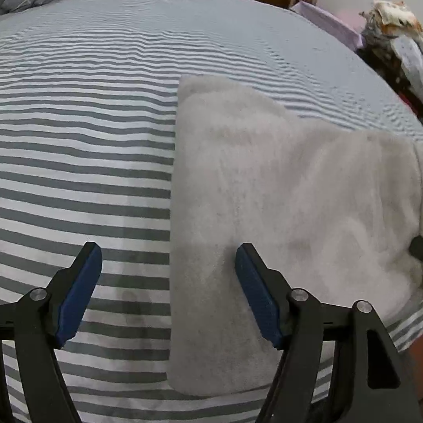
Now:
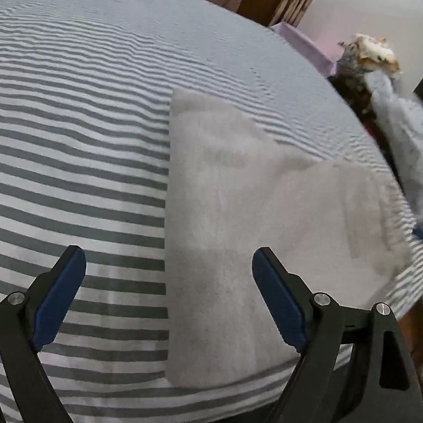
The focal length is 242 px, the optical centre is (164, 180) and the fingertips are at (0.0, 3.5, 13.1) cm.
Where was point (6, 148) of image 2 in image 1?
[19, 158]
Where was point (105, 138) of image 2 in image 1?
[113, 137]
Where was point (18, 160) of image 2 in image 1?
[30, 168]
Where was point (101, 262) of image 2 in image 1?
[111, 258]
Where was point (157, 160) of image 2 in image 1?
[166, 151]
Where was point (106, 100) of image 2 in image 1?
[114, 101]
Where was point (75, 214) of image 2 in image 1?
[85, 212]
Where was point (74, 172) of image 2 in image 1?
[83, 172]
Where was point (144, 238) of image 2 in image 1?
[152, 231]
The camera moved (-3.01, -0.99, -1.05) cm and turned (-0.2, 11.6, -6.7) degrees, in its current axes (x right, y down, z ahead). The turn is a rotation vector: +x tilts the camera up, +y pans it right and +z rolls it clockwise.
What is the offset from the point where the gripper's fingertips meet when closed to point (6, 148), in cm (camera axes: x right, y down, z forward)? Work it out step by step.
Same point in image 1: (19, 158)
Lens distortion: noticeable, but triangulation still works here
Without the rotation = (19, 158) rotated by (0.2, -11.6, 6.7) degrees = (-53, 131)
Shift in x = -53 - 6 = -59 px
Pixels from centre = -53 - 164 = -217 px
Depth = (focal length * move right - pixels from centre * move ahead) / shift = (242 * (-3.01) - (-217) * (-1.05)) / (-59) = (-728.42 - 227.85) / (-59) = -956.27 / (-59) = 16.2 cm
Right of the camera ~ -12.6 cm
Down from the camera ~ -2.6 cm
From the fingertips = (right, down, depth) - fingertips = (-12.6, -2.6, 16.2) - (0.0, 3.5, 13.1) = (-12.6, -6.1, 3.1) cm
If I closed now, would that point be between the fingertips? no
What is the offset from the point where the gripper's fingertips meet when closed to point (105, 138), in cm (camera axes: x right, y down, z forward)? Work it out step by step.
Same point in image 1: (113, 137)
Lens distortion: small
Without the rotation = (113, 137) rotated by (0.2, -11.6, 6.7) degrees = (65, 124)
Shift in x = 65 - 105 = -40 px
Pixels from centre = 65 - 164 = -99 px
Depth = (focal length * move right - pixels from centre * move ahead) / shift = (242 * (-3.01) - (-99) * (-1.05)) / (-40) = (-728.42 - 103.95) / (-40) = -832.37 / (-40) = 20.8 cm
Right of the camera ~ -5.3 cm
Down from the camera ~ -3.7 cm
From the fingertips = (right, down, depth) - fingertips = (-5.3, -3.7, 20.8) - (0.0, 3.5, 13.1) = (-5.3, -7.2, 7.7) cm
If I closed now, would that point be between the fingertips? no
